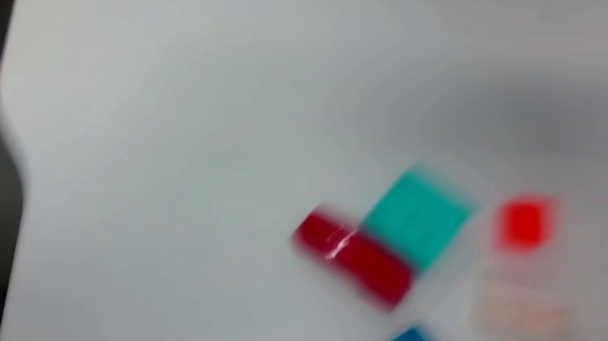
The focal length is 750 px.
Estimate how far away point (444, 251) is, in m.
0.307
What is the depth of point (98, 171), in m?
0.335
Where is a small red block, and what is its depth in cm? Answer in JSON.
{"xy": [348, 248], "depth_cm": 30.0}
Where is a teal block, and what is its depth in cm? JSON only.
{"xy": [418, 217], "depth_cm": 30.4}
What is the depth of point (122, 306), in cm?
30.7
